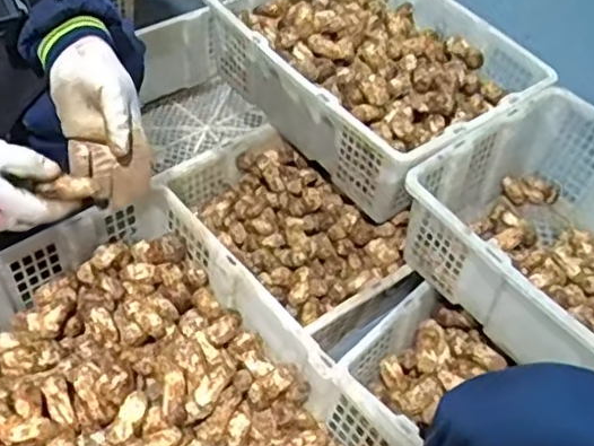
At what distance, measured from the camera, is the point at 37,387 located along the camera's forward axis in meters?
0.718

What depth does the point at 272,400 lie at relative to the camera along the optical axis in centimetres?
72.8

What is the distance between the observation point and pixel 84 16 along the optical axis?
2.299ft

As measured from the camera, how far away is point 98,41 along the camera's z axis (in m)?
0.699

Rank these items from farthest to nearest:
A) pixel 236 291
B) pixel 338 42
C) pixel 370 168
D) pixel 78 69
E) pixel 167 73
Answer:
pixel 167 73, pixel 338 42, pixel 370 168, pixel 236 291, pixel 78 69

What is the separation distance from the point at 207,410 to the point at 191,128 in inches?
31.05

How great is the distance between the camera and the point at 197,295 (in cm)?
79.6

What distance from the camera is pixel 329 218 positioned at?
109.3 centimetres

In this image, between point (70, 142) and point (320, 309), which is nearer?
point (70, 142)

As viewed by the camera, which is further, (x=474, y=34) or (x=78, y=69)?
(x=474, y=34)

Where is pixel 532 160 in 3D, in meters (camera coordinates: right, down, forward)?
(0.378, -0.100, 1.123)

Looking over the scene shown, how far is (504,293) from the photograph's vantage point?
2.809 feet

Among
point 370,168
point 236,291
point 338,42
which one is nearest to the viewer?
point 236,291

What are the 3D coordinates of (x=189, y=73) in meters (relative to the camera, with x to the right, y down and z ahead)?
(-0.231, -0.319, 1.467)

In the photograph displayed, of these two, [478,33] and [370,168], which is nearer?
[370,168]

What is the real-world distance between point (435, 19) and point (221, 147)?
451 mm

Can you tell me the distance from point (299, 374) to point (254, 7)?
0.734 m

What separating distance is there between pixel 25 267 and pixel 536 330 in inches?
23.96

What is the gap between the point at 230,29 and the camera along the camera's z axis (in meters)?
1.123

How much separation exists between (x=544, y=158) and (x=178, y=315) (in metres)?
0.650

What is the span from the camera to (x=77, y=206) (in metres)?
0.668

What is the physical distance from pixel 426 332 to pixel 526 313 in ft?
0.694

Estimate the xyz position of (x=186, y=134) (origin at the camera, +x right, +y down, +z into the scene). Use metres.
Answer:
(-0.219, -0.175, 1.365)
